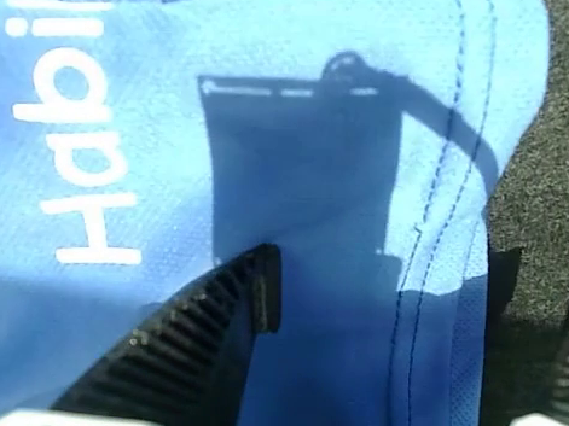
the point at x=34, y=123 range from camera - 13.1 cm.
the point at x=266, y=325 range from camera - 12.7 cm.
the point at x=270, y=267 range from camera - 12.9 cm.
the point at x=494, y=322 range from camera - 16.9 cm.
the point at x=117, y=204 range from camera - 13.6 cm.
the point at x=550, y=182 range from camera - 15.1 cm.
